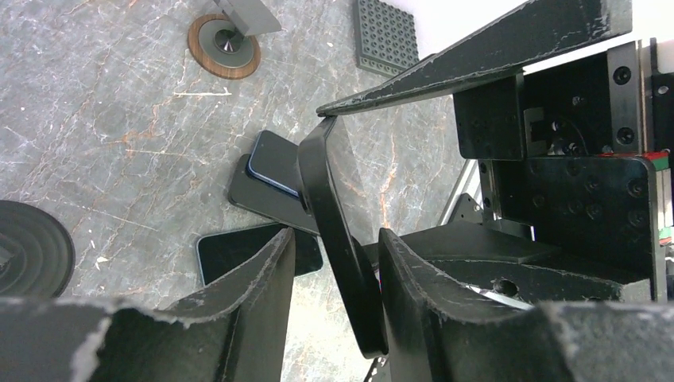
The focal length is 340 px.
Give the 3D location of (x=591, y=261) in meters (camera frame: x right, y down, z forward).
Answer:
(0.097, 0.027, 0.132)

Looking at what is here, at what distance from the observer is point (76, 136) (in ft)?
1.140

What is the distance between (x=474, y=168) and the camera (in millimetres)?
657

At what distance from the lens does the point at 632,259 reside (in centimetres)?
11.8

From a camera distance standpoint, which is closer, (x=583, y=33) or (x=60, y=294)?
(x=583, y=33)

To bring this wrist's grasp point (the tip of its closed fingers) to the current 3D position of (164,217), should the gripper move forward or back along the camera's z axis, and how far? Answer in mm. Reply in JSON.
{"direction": "forward", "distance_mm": 222}

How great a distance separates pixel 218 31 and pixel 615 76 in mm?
449

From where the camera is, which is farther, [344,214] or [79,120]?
[79,120]

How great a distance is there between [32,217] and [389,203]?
16.60 inches

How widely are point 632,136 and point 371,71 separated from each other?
1.663 feet

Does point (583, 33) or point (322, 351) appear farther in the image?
point (322, 351)

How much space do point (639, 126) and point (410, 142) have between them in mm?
487

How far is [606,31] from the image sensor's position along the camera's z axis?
10.1 centimetres

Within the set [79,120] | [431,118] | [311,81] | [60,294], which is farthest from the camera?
[431,118]

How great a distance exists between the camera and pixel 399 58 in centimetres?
60.9

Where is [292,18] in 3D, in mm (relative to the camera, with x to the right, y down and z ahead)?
(-77, -269, 531)

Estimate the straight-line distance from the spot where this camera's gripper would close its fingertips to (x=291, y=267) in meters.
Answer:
0.030

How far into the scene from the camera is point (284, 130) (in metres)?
0.474

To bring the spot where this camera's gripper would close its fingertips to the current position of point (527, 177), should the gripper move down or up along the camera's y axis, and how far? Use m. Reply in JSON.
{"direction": "up", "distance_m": 0.025}

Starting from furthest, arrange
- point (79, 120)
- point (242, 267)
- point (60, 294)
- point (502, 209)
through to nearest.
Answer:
point (79, 120) > point (60, 294) > point (502, 209) > point (242, 267)

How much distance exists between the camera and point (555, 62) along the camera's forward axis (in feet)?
0.472

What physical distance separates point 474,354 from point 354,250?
0.245 feet

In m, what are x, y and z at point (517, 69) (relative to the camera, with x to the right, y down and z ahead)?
(0.064, -0.045, 0.125)

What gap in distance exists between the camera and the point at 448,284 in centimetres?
8.6

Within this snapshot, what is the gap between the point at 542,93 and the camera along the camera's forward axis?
15.2cm

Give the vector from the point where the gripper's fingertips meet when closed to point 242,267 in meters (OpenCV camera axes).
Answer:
(-0.027, 0.003, -0.051)

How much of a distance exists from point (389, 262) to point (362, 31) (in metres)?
0.558
